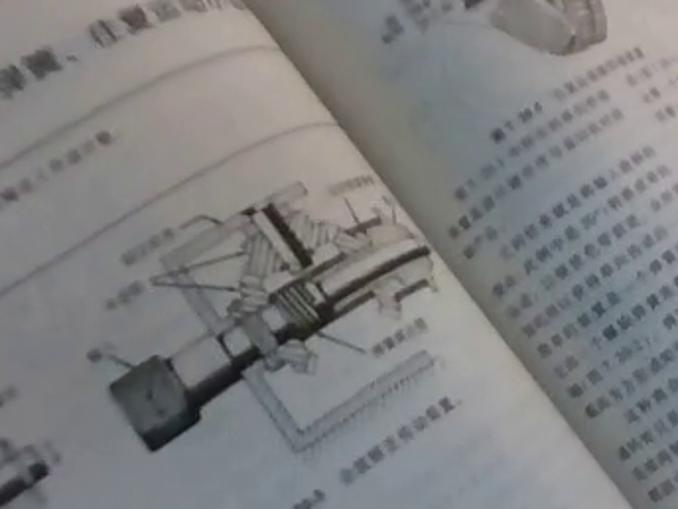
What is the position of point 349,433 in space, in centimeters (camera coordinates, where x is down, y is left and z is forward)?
(3.5, -0.2, 23.0)

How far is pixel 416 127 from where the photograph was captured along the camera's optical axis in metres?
0.275

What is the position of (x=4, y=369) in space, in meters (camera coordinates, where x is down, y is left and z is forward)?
(0.022, 0.062, 0.227)

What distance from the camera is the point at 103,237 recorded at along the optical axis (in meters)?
0.241

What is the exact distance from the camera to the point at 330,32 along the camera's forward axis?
0.283 m

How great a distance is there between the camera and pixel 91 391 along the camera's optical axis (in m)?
0.227

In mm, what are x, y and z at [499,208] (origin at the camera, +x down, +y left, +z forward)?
(-11, -36, 268)

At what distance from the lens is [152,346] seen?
23.2 cm

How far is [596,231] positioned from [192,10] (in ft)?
0.342

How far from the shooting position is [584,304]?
0.261 m

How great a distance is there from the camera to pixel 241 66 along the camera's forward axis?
27.5cm

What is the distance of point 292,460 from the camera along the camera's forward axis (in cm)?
22.6

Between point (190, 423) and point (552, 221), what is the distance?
96 mm

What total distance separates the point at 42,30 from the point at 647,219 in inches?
5.53

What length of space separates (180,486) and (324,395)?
0.108ft

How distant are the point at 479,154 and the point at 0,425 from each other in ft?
0.393

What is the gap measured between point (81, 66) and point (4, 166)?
0.114 feet

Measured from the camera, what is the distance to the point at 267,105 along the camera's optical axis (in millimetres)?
268
